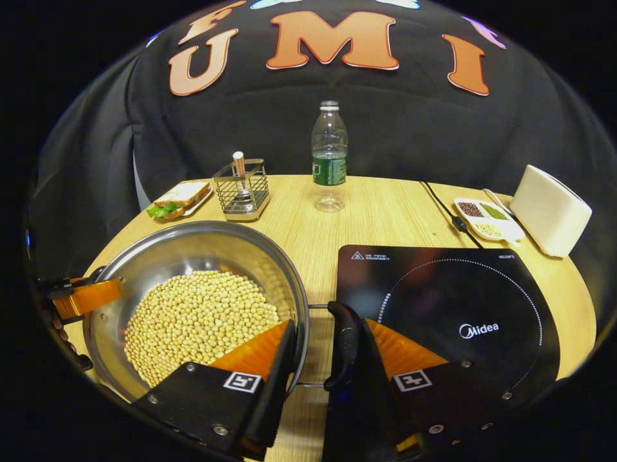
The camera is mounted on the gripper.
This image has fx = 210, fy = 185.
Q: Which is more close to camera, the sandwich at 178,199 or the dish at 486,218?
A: It's the dish.
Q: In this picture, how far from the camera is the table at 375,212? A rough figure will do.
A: The table at 375,212 sits about 40 centimetres away.
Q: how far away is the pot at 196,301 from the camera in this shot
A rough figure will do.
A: Its depth is about 20 centimetres.
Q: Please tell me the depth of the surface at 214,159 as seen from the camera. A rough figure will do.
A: Roughly 63 centimetres from the viewpoint.
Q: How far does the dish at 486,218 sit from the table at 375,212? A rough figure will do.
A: I'd say 26 centimetres.
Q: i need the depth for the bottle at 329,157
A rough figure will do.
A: It's 33 centimetres away.
